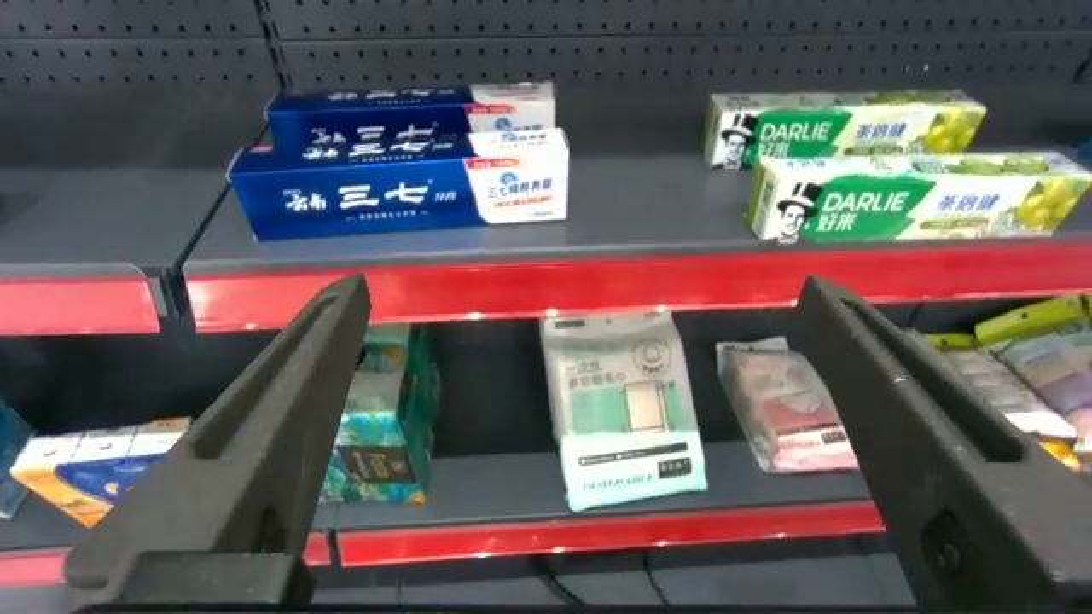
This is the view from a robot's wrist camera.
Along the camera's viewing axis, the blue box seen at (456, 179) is 39.0 cm out.
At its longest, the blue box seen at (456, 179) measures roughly 22.7 cm.
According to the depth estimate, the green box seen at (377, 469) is 61.5 cm from the camera.
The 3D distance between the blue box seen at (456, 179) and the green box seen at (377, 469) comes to 37.0 cm.
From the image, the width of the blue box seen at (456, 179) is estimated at 6.2 cm.
